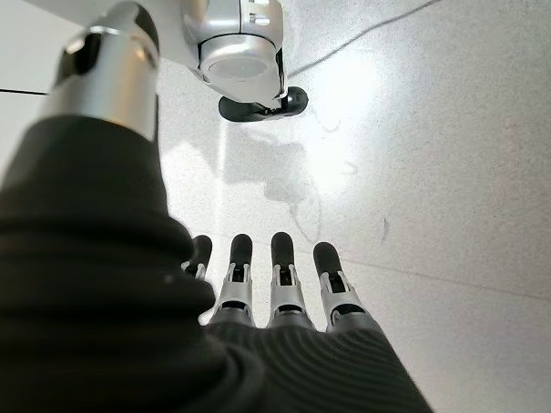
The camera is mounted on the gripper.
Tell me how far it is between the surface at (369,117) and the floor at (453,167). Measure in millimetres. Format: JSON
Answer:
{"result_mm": 180}
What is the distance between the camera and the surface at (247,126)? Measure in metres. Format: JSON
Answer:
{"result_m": 0.602}
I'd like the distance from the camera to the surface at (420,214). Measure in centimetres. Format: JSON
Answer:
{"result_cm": 61.3}
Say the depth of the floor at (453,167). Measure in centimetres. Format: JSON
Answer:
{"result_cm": 58.1}
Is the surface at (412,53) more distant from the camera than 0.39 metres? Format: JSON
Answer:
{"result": true}
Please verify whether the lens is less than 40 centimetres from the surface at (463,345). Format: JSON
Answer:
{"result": false}
